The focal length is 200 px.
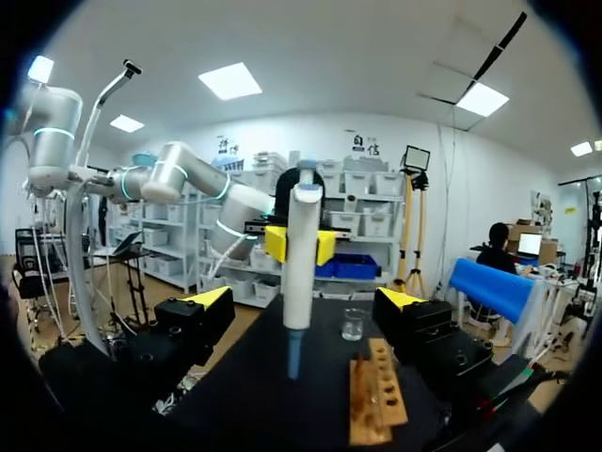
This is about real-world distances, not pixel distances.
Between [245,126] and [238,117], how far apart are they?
243 mm

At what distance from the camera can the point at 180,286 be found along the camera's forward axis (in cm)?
238.9

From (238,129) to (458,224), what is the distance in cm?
354.9

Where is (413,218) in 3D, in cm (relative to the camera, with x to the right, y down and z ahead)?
(138.1, -1.3, 226.6)

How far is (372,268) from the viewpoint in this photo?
5.915ft

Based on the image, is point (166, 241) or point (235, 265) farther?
point (166, 241)

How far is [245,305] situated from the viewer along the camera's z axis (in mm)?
2193

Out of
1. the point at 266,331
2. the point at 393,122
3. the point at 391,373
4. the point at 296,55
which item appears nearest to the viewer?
the point at 391,373

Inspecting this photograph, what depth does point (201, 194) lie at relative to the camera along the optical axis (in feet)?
7.35

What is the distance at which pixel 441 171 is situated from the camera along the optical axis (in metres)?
2.23

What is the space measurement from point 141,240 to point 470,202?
16.974 feet

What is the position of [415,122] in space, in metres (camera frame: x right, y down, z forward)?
(1.593, -1.400, 2.300)

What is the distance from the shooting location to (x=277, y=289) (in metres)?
2.07

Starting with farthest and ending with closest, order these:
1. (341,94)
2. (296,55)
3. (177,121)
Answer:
(177,121) > (341,94) > (296,55)

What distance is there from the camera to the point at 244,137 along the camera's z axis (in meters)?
2.70

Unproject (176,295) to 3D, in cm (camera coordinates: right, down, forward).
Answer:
(-170.7, 99.9, 209.6)

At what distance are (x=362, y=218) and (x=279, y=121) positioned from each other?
1.84 meters

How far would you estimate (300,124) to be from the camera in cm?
256.6

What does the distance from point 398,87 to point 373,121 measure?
73.0 cm

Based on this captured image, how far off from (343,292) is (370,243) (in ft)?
2.39

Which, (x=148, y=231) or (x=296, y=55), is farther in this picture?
(x=148, y=231)

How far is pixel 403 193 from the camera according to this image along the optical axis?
1826 mm
